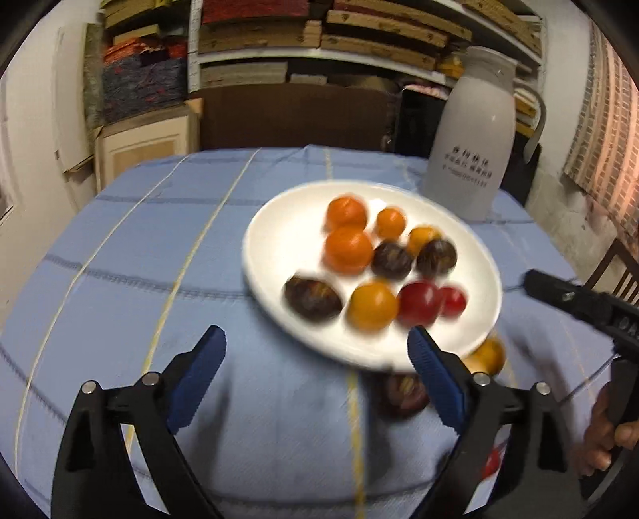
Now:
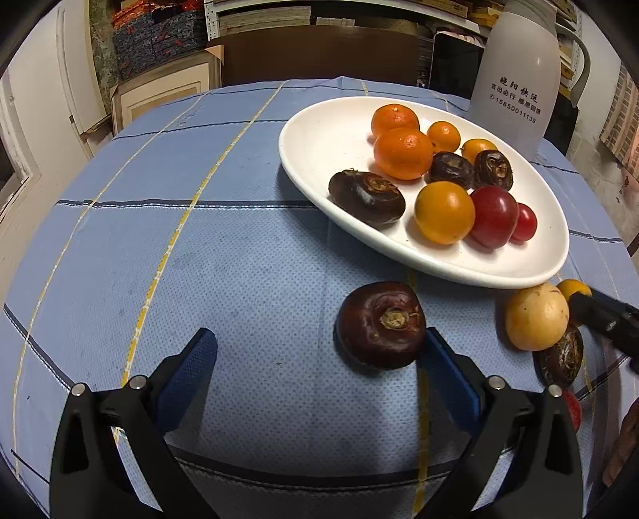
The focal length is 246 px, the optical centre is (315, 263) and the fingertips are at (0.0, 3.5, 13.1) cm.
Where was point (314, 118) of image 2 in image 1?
[276, 211]
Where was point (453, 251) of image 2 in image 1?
[383, 335]
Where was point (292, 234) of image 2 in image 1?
[256, 325]
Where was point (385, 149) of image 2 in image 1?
[332, 248]
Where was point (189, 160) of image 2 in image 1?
[168, 241]
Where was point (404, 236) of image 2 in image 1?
[343, 327]
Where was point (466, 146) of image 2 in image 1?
[410, 234]
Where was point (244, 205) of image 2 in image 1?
[218, 293]
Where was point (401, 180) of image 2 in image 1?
[347, 272]
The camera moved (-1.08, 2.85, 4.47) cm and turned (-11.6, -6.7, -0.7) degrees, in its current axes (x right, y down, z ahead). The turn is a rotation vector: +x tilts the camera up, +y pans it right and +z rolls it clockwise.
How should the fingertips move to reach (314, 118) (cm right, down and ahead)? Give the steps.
In image 1: (276, 211)
Lens distortion: too large to triangulate
Depth by eye: about 19.9 cm
Right of the camera: about -0.1 cm
Down from the camera: about -13.4 cm
From the fingertips = (right, down, depth) - fingertips = (-0.1, -13.4, 19.9) - (0.0, 3.5, 13.1) = (-0.1, -16.9, 6.8) cm
Would the fingertips close on that exact spot? no
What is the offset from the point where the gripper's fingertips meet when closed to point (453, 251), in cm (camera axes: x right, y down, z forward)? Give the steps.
In image 1: (383, 335)
Lens distortion: too large to triangulate
Depth by eye: about 13.6 cm
Right of the camera: about 8.5 cm
Down from the camera: about -0.7 cm
From the fingertips = (right, down, depth) - fingertips = (8.5, -0.7, 13.6) - (0.0, 3.5, 13.1) = (8.5, -4.2, 0.5) cm
Would the fingertips close on that exact spot? no
